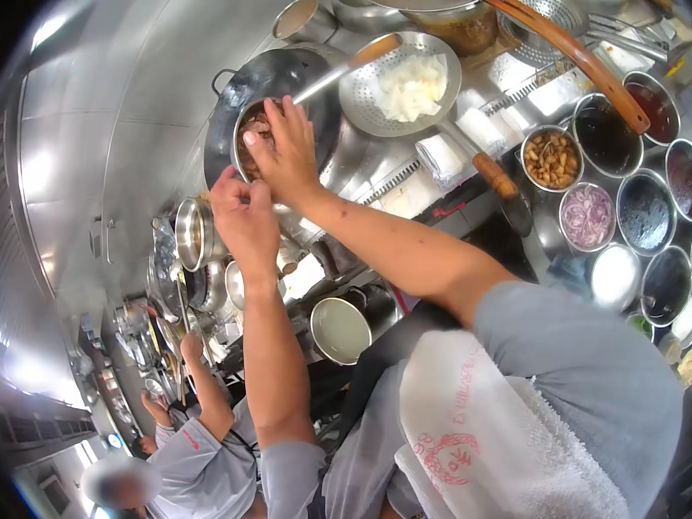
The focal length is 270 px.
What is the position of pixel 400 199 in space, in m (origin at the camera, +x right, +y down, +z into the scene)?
(0.117, -0.132, 0.565)

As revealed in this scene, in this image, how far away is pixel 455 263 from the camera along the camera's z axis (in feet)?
0.894

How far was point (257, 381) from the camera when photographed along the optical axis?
300 millimetres

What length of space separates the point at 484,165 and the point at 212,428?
2.964 ft

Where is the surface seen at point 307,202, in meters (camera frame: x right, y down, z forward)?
(-0.048, -0.070, 0.324)

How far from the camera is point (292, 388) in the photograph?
31.3cm

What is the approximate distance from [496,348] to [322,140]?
22.45 inches

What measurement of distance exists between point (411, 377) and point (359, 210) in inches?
7.91

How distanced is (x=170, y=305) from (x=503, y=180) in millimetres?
1447

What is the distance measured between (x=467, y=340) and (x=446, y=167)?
340 millimetres

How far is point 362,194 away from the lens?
68.6 cm

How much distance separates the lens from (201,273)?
999 millimetres

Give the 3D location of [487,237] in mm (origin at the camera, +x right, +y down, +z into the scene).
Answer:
(721, -117, 1230)

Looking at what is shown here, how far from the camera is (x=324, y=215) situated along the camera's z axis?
32.4 cm

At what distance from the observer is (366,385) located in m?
0.304

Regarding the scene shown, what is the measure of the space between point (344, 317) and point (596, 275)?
2.597 feet

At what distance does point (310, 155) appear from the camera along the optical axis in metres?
0.339

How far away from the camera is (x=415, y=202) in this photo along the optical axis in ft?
1.811
